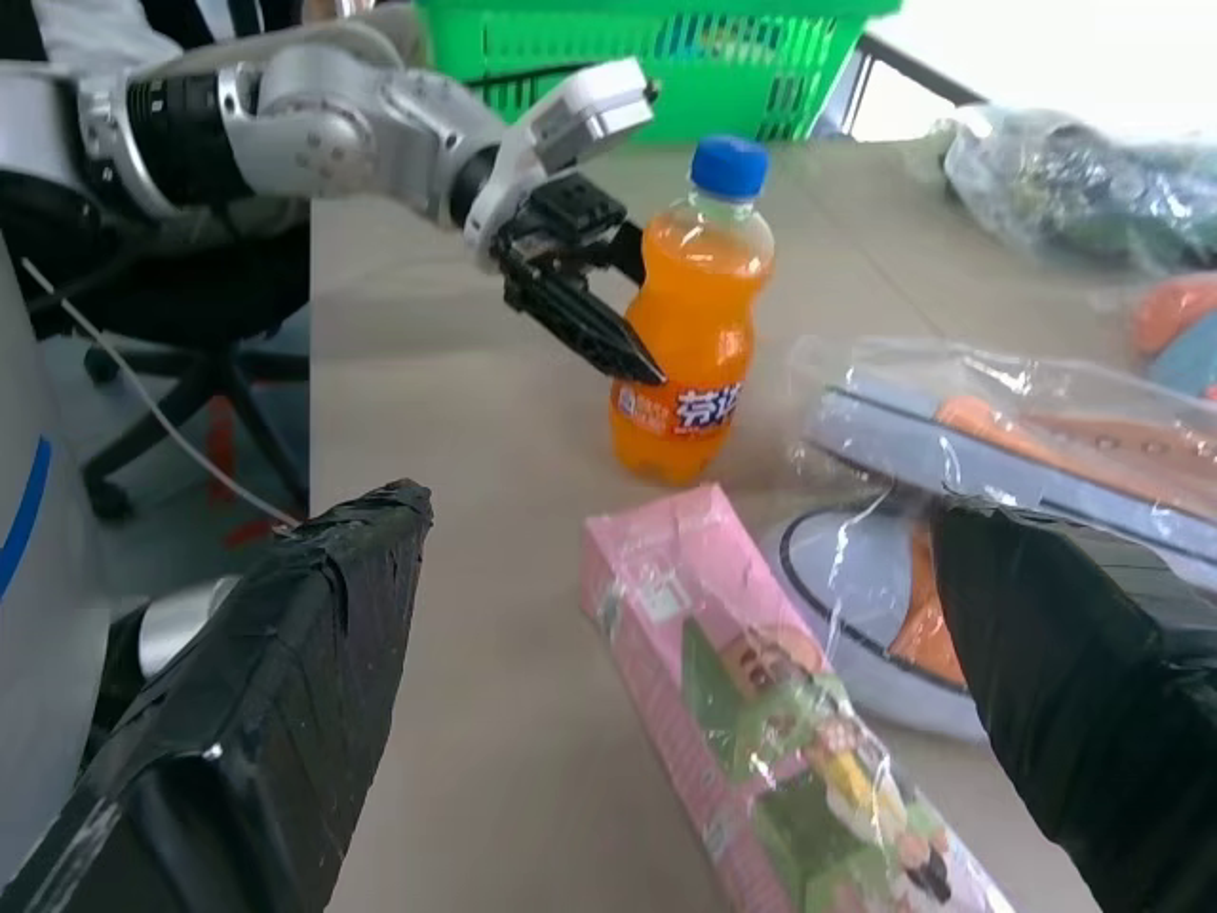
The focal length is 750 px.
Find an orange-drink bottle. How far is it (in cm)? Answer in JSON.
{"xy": [708, 248], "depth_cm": 29.9}
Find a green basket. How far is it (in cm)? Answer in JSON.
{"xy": [742, 71], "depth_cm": 65.1}
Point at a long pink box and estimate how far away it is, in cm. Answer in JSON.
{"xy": [812, 826], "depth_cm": 21.1}
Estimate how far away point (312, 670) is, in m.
0.06
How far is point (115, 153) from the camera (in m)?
0.34
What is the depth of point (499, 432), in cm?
38.3
